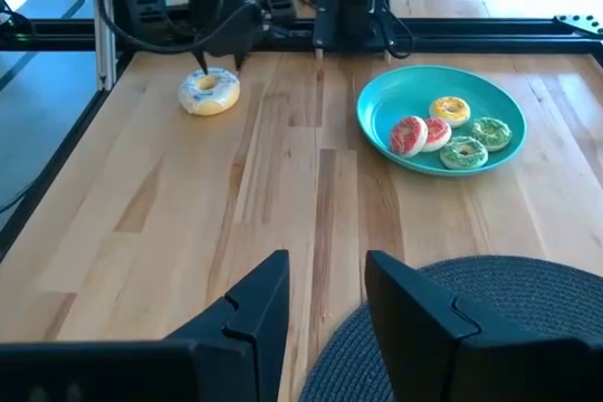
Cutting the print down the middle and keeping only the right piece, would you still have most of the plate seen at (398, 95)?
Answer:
yes
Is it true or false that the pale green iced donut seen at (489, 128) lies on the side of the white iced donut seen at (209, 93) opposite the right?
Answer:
false
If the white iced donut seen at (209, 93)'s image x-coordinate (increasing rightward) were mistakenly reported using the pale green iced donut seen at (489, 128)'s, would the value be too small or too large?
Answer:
too large
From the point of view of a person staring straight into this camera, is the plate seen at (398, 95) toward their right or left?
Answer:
left
